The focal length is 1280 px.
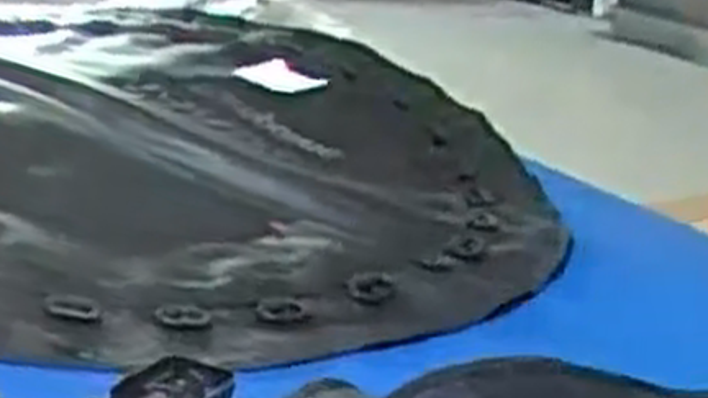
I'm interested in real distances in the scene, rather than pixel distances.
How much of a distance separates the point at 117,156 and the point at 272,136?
0.226 m

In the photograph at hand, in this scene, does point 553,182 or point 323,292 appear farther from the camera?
point 553,182

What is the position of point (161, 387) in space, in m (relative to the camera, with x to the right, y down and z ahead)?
(-0.115, 0.113, 0.761)

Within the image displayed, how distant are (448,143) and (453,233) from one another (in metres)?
0.274

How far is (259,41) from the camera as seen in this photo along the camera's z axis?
5.280 ft

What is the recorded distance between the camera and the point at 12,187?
101.6 centimetres

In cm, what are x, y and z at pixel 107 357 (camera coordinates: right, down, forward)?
(-16.3, 10.6, 83.6)

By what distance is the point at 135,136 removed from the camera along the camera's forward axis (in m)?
1.212

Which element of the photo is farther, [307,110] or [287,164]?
[307,110]

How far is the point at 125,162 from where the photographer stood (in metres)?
1.116

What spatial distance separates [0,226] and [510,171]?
0.629 metres

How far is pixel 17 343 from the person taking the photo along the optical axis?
32.92 inches

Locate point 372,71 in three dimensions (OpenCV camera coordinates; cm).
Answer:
(2.2, -15.3, 154.7)

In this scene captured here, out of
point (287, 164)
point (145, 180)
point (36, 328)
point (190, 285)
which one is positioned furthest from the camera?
point (287, 164)

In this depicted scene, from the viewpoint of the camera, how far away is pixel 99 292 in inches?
36.00

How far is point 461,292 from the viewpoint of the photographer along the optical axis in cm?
102.1

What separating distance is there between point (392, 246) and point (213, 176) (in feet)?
0.685

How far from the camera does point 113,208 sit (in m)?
1.039

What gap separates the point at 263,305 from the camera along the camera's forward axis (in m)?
0.960

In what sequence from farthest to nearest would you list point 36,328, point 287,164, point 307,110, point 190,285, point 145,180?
point 307,110
point 287,164
point 145,180
point 190,285
point 36,328

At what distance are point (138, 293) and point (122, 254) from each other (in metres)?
0.070

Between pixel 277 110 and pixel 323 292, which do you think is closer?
pixel 323 292

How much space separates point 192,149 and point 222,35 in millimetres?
424
